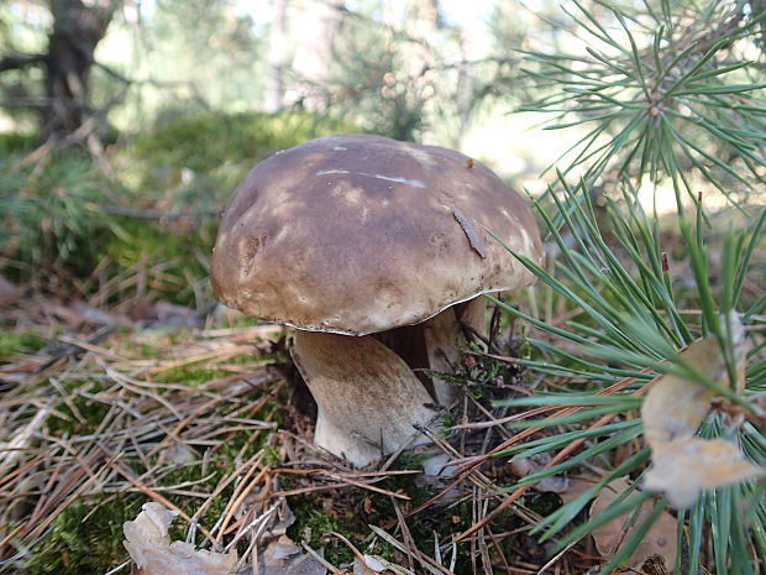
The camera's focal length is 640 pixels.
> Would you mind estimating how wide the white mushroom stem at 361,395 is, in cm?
Probably around 4.5 cm.
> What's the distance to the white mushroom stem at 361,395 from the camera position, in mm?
Around 238 mm.
